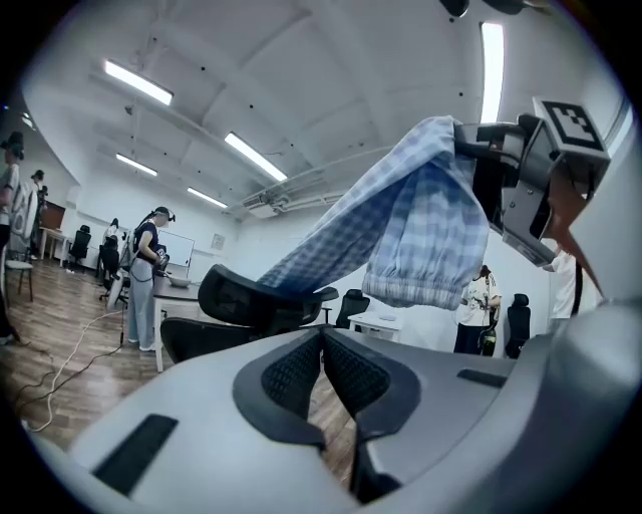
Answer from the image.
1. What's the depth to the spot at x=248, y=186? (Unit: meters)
3.683 m.
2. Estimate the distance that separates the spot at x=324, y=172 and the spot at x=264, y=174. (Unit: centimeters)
139.1 cm.
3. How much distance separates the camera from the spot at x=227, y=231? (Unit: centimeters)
471.7 cm.
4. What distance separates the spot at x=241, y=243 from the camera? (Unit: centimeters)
491.4 cm.
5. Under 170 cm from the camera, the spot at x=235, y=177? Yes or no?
No.
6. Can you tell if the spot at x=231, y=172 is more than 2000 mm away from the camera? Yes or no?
Yes.
